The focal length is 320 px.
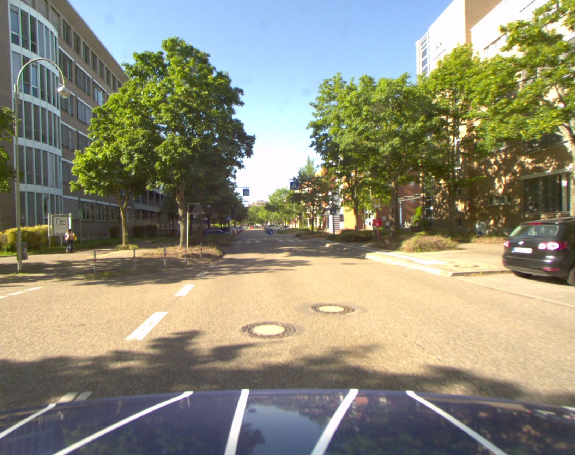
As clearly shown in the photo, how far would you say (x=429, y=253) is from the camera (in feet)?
54.2

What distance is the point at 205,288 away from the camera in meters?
8.79

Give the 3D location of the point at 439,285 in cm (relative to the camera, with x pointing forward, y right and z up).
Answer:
(957, 409, -161)

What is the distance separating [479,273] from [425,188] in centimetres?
2628

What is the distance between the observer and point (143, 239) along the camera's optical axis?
112ft

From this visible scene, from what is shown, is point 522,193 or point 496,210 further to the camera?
point 496,210

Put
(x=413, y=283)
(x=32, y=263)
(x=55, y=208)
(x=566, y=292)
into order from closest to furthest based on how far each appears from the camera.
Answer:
(x=566, y=292) → (x=413, y=283) → (x=32, y=263) → (x=55, y=208)

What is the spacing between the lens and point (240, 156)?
22151 millimetres

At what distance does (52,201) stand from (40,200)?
1174 mm

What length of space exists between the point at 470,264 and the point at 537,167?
1457 centimetres

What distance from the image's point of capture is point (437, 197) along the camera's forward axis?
3274 centimetres

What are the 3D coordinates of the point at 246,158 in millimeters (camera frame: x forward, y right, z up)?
(20217, -2748, 4340)

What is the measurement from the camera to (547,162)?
22036 millimetres

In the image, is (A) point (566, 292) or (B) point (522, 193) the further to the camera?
(B) point (522, 193)

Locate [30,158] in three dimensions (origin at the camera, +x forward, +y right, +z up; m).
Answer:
(22.79, -20.32, 5.46)

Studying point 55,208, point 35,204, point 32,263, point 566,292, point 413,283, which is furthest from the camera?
point 55,208

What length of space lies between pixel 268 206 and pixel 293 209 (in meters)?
6.17

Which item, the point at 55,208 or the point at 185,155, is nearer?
the point at 185,155

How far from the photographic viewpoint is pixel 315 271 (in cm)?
1204

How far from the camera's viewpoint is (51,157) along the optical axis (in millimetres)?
24873

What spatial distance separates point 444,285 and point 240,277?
594cm

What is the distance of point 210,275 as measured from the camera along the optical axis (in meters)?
11.2

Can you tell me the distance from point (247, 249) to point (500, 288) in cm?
1734
